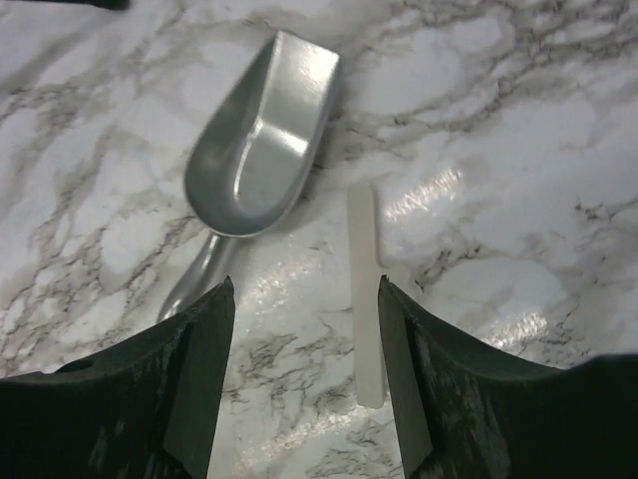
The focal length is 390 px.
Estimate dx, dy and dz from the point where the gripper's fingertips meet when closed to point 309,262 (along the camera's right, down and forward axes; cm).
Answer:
(-0.3, -0.4, 13.3)

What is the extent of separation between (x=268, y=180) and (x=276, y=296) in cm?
8.6

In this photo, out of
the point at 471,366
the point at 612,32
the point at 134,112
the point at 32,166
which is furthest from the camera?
the point at 32,166

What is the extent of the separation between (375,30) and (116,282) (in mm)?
278

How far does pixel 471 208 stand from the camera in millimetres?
258

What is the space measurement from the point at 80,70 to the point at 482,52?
12.58 inches

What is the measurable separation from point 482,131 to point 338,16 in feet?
0.432

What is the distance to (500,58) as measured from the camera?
0.255 meters

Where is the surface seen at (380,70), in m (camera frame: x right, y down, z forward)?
(0.041, -0.120, 0.272)

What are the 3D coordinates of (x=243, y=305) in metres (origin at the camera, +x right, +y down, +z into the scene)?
(-0.058, 0.048, 0.292)

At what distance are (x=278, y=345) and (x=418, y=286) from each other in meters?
0.109

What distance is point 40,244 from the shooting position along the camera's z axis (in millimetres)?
333

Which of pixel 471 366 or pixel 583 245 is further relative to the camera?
pixel 583 245

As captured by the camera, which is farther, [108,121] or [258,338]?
[108,121]

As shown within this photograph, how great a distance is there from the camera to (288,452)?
283 mm

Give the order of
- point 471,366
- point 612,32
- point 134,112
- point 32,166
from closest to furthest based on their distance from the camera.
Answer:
point 471,366 → point 612,32 → point 134,112 → point 32,166

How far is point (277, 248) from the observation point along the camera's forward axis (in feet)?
0.941

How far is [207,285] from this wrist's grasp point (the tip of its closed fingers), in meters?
0.137

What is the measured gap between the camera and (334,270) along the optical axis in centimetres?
27.8

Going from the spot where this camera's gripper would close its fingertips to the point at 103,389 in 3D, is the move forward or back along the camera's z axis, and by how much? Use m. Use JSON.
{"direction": "back", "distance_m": 0.089}

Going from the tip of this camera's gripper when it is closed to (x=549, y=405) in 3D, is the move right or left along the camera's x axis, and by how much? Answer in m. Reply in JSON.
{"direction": "right", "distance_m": 0.032}

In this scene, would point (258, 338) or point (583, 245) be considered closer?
point (583, 245)

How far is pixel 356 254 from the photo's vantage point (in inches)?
10.78

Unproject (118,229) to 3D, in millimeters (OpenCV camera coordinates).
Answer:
(-166, -10, 317)

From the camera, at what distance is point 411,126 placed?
26.7 centimetres

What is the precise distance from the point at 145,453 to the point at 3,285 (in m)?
0.365

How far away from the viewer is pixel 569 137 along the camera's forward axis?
0.806 ft
